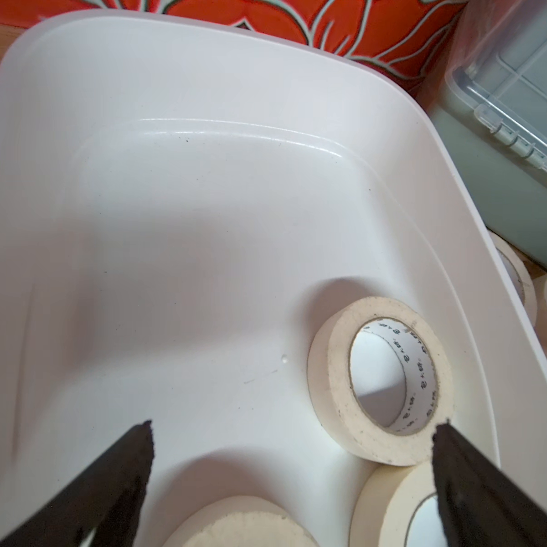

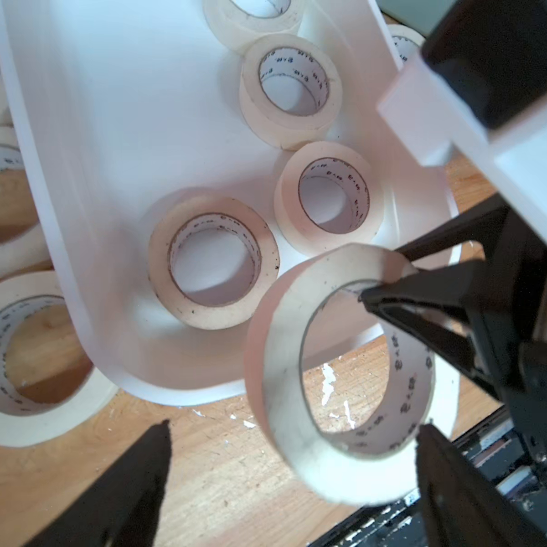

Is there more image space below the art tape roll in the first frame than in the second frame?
no
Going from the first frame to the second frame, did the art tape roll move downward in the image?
no
